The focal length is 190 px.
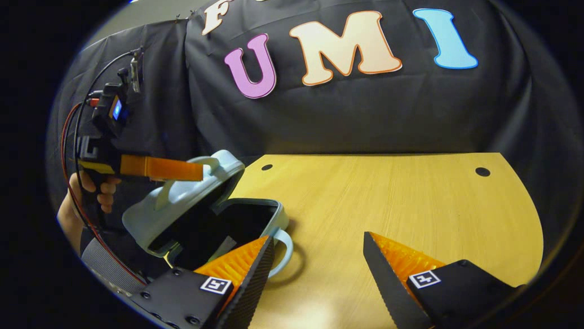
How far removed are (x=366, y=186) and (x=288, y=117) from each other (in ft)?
1.566

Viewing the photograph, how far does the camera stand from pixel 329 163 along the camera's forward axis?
0.704 meters

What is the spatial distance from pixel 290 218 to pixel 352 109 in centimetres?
48.9

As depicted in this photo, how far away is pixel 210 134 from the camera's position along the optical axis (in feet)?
3.586

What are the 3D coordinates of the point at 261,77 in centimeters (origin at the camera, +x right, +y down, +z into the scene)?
(-14.8, -44.2, 72.1)

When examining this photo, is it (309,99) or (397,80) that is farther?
(309,99)

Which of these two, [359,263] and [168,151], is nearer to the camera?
[359,263]

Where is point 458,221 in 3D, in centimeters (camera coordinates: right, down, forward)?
(37.2, 15.6, 26.0)

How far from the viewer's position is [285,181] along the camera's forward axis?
2.226ft

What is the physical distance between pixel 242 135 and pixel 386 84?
763 millimetres

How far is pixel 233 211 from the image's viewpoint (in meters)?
0.521

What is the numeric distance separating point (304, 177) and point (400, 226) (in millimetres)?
400

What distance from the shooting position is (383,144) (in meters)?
0.632

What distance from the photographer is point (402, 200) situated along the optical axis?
40.1 cm

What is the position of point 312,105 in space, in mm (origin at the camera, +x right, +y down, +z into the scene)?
(79, -270, 696)

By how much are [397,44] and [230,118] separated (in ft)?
2.938

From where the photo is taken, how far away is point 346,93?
1.983 ft

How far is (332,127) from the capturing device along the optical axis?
70.4cm

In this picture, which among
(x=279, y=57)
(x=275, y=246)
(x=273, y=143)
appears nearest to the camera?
(x=275, y=246)

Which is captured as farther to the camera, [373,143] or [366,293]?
[373,143]

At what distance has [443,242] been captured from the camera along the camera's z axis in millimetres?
239

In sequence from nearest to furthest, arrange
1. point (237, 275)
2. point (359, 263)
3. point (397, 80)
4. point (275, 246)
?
point (237, 275) < point (359, 263) < point (275, 246) < point (397, 80)

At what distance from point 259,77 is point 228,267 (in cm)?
83.0
